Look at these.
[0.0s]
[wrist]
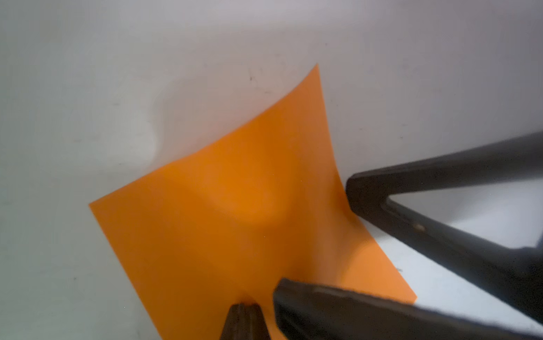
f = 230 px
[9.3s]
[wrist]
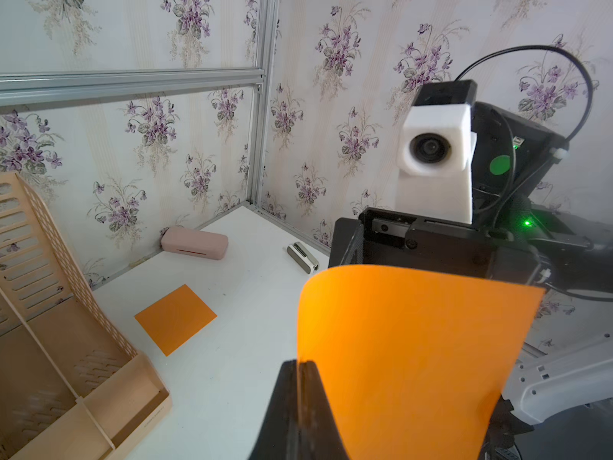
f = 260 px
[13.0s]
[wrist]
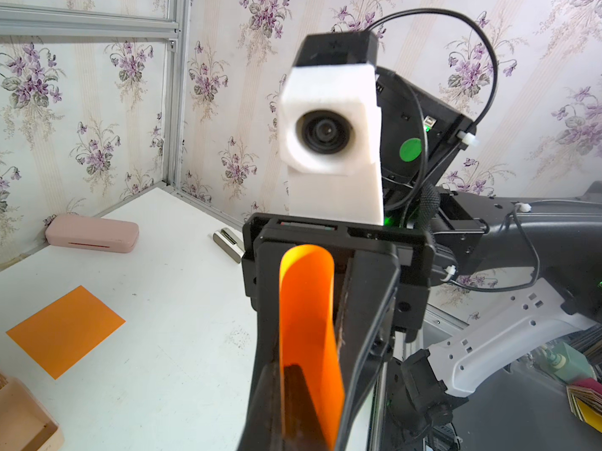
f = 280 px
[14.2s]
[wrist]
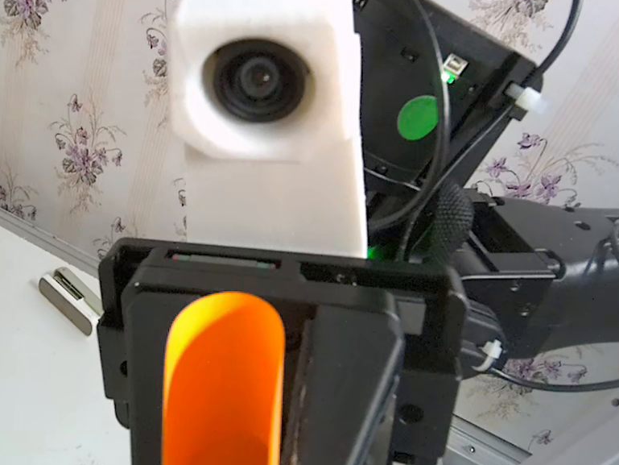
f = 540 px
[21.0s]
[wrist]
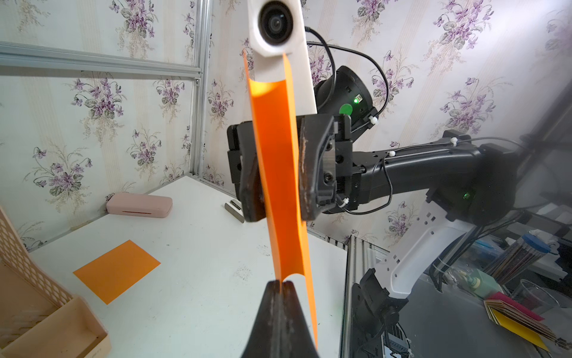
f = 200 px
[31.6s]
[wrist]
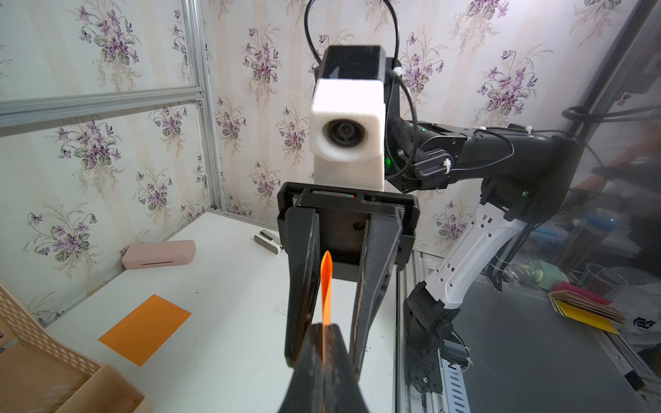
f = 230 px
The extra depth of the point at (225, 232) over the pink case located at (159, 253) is 15 centimetres.
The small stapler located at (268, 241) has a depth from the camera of 73 centimetres.
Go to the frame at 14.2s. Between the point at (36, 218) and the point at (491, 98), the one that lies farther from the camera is the point at (36, 218).
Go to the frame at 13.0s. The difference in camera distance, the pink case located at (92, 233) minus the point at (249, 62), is -9 centimetres.
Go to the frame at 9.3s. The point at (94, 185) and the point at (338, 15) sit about 65 centimetres from each other.
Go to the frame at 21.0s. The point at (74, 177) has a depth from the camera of 52 centimetres.
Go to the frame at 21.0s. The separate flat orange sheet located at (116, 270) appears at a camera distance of 46 centimetres.
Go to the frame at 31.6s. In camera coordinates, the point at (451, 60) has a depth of 58 centimetres.
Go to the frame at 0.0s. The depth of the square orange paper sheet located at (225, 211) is 9 centimetres.
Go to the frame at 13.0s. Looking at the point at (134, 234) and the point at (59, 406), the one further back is the point at (134, 234).
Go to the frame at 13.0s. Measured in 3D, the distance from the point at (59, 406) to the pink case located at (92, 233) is 32 centimetres.
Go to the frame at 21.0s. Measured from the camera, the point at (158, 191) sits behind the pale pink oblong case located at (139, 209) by 12 centimetres.
